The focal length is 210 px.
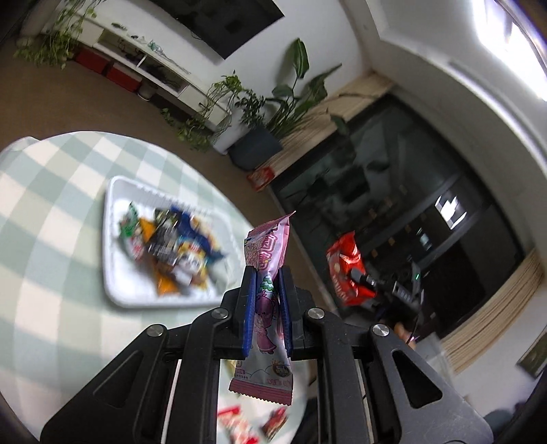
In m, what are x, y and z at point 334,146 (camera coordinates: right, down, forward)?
(0.995, -1.104, 2.972)

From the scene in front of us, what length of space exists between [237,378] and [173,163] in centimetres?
51.3

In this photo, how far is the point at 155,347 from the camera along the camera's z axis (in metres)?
0.057

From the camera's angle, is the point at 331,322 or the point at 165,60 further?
the point at 165,60

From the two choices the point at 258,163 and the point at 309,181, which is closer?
the point at 258,163

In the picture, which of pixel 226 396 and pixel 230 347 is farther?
pixel 226 396

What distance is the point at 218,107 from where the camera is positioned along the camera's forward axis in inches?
74.17

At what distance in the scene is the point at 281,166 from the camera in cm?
297.6

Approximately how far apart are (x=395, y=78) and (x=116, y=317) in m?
3.483

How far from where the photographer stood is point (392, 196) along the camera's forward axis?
7.678ft

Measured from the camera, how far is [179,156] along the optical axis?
158.6cm

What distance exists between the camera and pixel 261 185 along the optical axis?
2651mm

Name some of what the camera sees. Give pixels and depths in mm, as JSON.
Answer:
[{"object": "pink packet", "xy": [267, 290], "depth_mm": 109}]

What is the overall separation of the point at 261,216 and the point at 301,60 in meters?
1.908

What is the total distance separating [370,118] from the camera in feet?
8.796

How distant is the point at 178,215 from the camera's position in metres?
0.345

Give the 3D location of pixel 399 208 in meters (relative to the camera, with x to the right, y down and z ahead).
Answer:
(1.612, -0.138, 2.262)

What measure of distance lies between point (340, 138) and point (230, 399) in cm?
328.9
